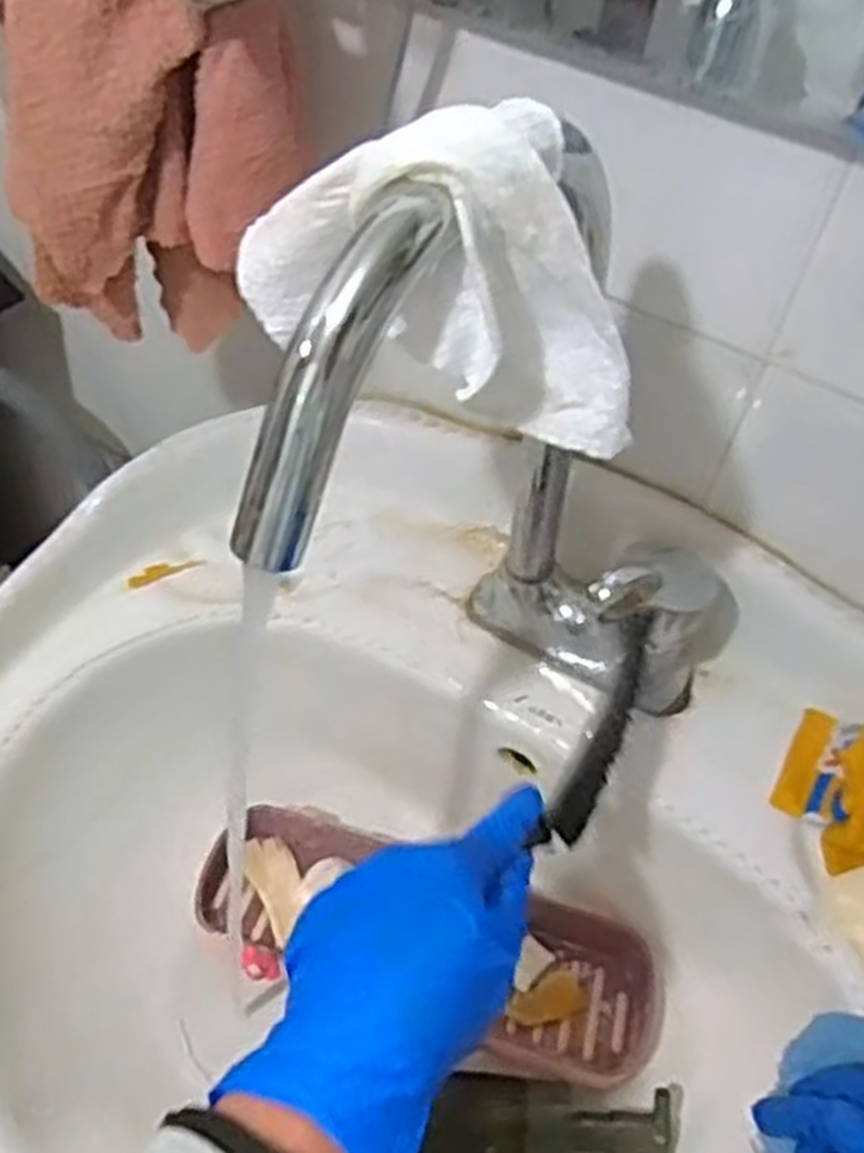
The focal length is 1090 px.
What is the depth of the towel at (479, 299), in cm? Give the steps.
Edges: (237, 289), (603, 289)
Real size ≈ 11.6 cm
Apparent size = 603 - 237 = 366 px
Distance = focal length * real size / apparent size = 1090 * 11.6 / 366 = 34.5 cm
